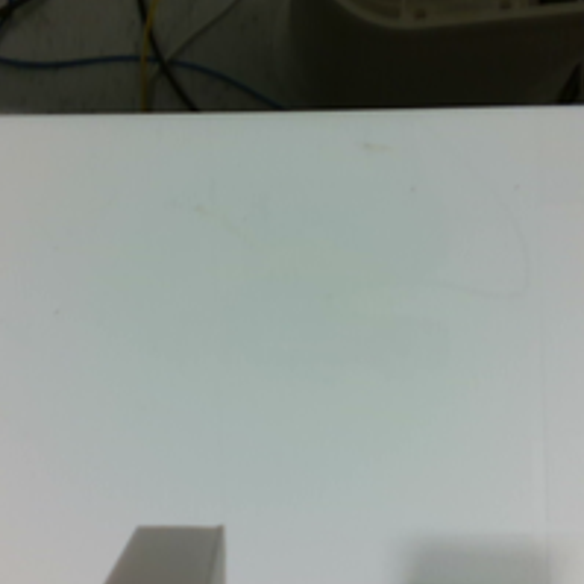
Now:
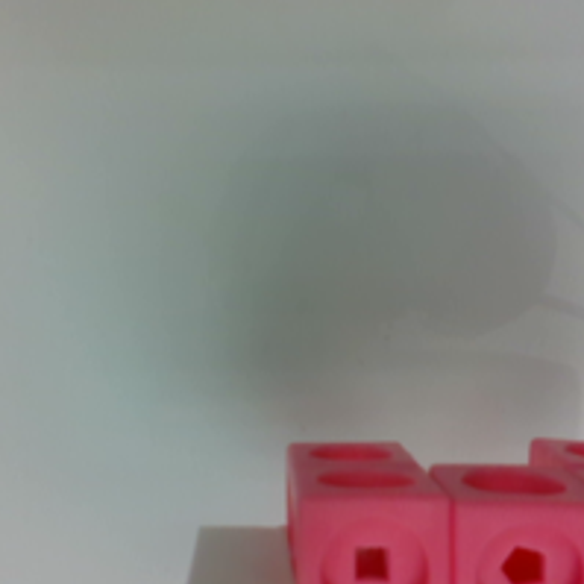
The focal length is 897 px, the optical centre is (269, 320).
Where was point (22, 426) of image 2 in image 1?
out of view
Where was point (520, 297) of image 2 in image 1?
out of view
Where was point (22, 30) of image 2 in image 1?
out of view
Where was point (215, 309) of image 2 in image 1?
out of view
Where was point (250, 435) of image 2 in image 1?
out of view
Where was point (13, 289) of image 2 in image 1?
out of view
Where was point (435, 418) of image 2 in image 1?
out of view
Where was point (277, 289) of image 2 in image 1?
out of view
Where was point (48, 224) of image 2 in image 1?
out of view
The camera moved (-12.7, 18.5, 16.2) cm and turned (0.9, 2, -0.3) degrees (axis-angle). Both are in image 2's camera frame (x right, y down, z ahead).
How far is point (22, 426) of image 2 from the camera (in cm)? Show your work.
Match in image 1: out of view, so can't triangulate
Depth by eye ≈ 18.2 cm
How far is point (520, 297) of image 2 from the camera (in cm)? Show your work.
Match in image 1: out of view, so can't triangulate
Depth by eye ≈ 18.4 cm
